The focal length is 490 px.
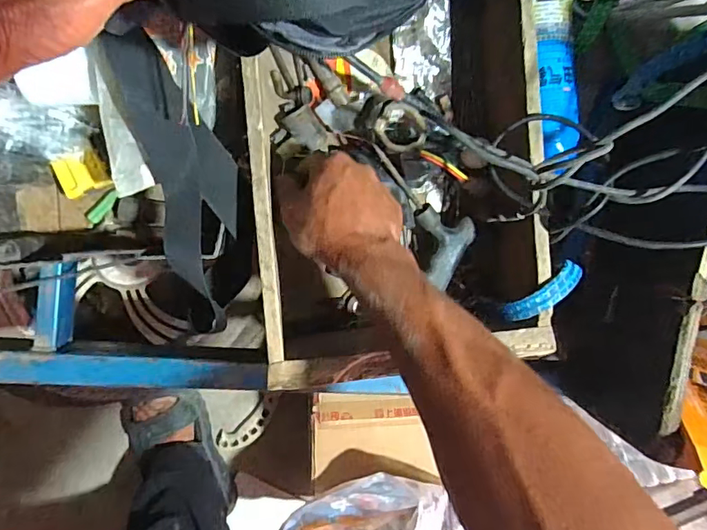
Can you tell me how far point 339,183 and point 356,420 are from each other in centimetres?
37.8

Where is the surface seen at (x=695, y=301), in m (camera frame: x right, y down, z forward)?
(0.268, 0.027, 0.382)

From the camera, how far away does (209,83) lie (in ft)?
1.282

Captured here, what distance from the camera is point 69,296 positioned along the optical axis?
1.629ft

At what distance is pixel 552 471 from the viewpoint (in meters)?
0.237

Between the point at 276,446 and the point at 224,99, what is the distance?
717 mm

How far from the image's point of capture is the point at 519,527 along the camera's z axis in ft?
0.777

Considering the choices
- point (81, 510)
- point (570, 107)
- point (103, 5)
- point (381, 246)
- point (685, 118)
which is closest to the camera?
point (103, 5)

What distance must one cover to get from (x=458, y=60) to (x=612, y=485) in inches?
14.88

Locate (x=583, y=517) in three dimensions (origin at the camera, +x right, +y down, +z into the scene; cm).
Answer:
(10.1, 10.9, 22.3)

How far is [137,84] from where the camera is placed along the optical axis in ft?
1.104

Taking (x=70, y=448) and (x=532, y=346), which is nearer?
(x=532, y=346)

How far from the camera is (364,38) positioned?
247mm

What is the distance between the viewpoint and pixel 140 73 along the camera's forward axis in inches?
13.21

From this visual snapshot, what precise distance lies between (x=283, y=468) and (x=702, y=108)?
33.71 inches

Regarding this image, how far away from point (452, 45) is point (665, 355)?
1.068 ft

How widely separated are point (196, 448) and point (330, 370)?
538mm

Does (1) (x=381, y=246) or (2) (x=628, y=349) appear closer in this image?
(1) (x=381, y=246)

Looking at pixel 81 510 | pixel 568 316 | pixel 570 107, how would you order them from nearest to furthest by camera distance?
pixel 570 107
pixel 568 316
pixel 81 510

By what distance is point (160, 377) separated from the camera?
0.485m

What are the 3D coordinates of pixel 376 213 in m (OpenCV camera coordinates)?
(0.017, -0.039, 0.361)

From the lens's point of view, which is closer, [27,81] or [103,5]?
[103,5]

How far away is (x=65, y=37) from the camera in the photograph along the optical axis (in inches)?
9.44
